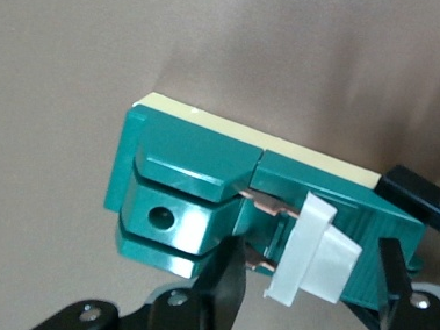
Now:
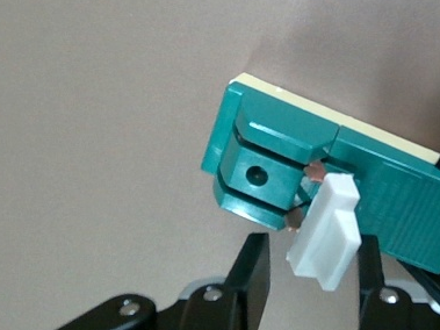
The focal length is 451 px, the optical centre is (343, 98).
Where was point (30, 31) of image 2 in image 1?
out of view
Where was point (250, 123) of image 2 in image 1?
[149, 158]
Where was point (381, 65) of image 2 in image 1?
[309, 79]
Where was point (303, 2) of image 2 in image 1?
[216, 10]
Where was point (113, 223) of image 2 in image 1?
[13, 268]
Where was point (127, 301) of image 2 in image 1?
on the gripper
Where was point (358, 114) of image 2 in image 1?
[286, 134]
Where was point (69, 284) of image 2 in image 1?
out of view
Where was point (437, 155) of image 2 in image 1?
[375, 176]
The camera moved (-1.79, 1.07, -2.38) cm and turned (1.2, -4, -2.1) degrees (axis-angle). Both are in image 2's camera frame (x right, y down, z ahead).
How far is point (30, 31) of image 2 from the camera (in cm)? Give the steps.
Match in image 1: out of view, so can't triangulate
Depth by eye ≈ 21.8 cm
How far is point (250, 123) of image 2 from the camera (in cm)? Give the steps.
Match in image 1: (149, 158)
Lens distortion: small
Without the rotation = (149, 158) rotated by (-1.2, 4, 2.1) degrees = (183, 159)
Shift in x = 183 - 250 = -67 px
Pixels from centre = 183 - 343 = -160 px
Depth = (focal length × move right - pixels from centre × move ahead) / shift = (451 × (-1.79) - (-160) × (-2.38)) / (-67) = (-807.29 - 380.8) / (-67) = -1188.09 / (-67) = 17.7 cm
